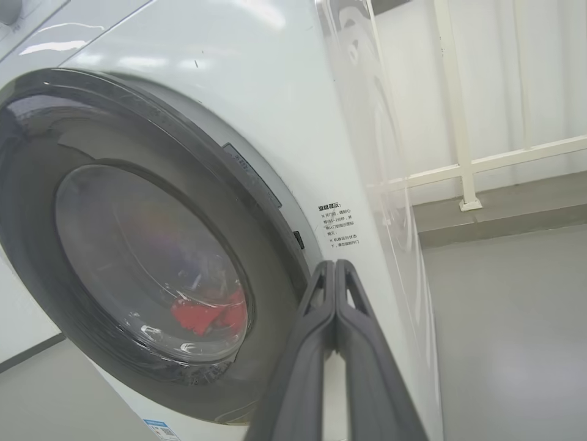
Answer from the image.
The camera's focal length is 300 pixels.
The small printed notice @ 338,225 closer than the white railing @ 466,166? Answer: yes
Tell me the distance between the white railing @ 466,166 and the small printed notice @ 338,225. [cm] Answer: roughly 102.6 cm
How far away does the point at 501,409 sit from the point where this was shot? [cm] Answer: About 49.3 cm.
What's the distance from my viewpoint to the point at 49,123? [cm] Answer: Depth: 31.2 cm.
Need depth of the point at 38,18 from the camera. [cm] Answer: Roughly 31.8 cm.
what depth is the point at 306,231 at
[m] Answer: I'd say 0.313 m.
